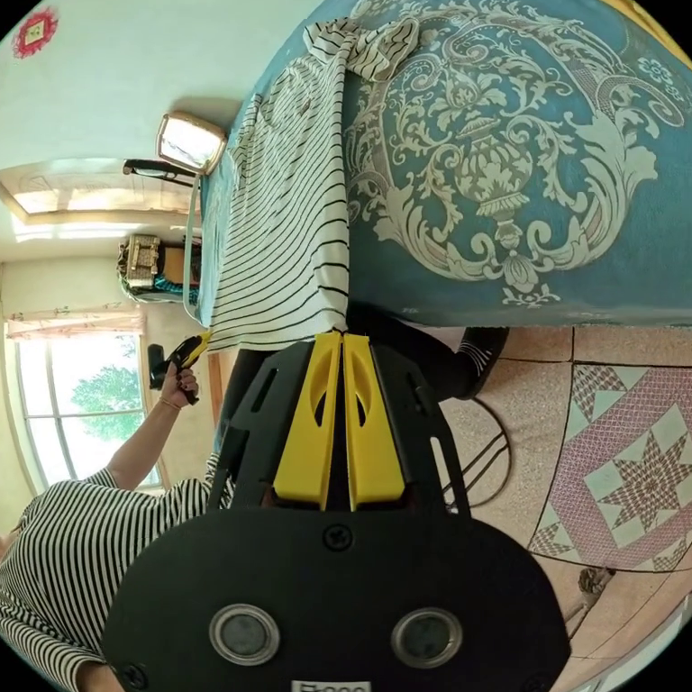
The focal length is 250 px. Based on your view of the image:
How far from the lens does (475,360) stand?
653 mm

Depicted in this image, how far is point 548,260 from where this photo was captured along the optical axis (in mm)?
155

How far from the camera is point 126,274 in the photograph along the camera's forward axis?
76.40 inches

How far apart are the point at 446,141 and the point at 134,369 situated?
13.103 feet

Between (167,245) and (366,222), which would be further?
(167,245)

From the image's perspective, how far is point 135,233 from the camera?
191.8cm

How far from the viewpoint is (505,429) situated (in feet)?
2.172

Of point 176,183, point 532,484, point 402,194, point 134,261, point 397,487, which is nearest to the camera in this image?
point 397,487

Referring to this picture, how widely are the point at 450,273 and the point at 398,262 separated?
0.058m

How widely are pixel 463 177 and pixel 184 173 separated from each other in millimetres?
1766

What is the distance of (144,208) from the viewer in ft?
5.501

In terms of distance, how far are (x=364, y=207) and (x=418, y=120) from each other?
0.424ft

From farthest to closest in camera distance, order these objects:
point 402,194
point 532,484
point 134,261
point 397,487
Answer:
1. point 134,261
2. point 532,484
3. point 402,194
4. point 397,487

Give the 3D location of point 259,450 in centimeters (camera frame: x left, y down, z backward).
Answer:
(2.5, 3.0, -6.6)

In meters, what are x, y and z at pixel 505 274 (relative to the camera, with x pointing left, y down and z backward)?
(-0.139, -0.061, -0.191)

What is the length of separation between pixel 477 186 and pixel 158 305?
12.047 ft

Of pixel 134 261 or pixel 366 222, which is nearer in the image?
pixel 366 222

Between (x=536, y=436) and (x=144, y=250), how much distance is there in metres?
3.205

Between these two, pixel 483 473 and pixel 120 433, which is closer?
pixel 483 473

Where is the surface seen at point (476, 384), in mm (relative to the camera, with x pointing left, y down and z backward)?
(-370, 109, -664)

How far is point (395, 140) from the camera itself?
0.243m

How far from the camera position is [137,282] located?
2046 mm

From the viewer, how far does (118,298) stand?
2.392 m
